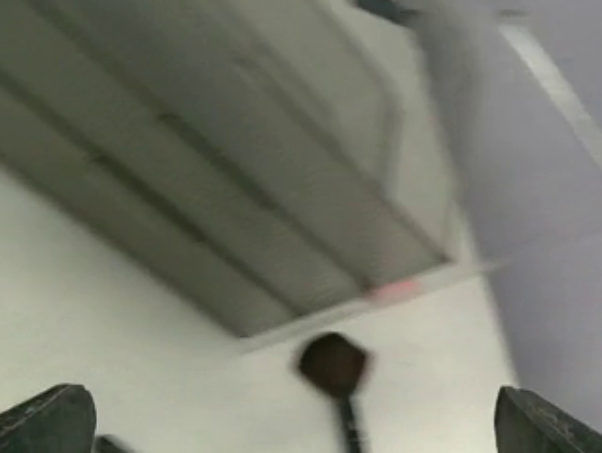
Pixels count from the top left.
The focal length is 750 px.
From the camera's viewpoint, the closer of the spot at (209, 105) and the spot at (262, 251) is the spot at (209, 105).
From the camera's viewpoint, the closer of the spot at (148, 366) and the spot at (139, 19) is the spot at (139, 19).
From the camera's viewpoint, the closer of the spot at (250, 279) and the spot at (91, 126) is the spot at (91, 126).
